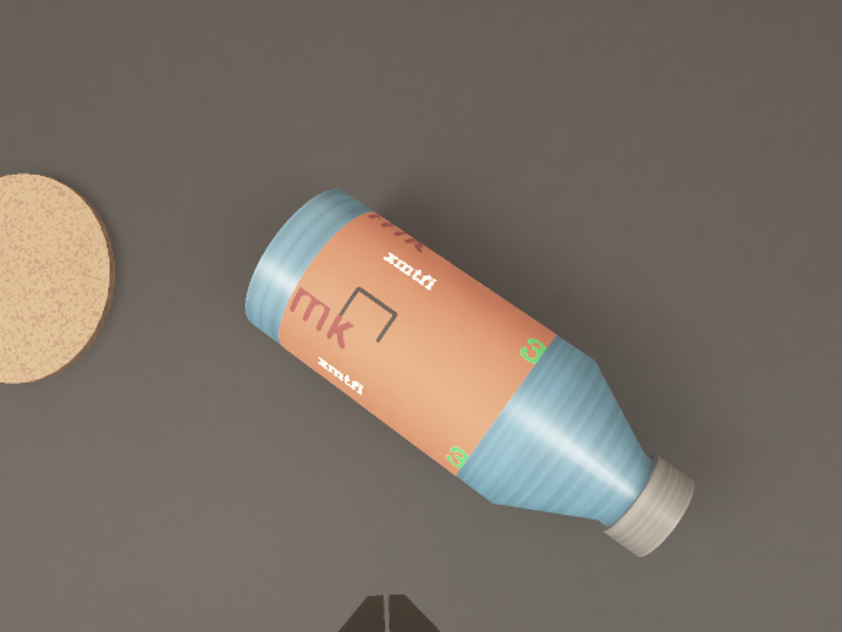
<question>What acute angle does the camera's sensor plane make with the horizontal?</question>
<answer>11 degrees.</answer>
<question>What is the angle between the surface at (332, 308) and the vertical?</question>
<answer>80 degrees.</answer>
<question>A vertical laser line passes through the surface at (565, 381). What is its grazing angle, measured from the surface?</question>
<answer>53 degrees.</answer>
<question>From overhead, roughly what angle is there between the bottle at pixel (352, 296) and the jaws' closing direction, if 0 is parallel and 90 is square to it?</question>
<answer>38 degrees.</answer>
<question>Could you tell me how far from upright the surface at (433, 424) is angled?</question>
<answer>54 degrees.</answer>
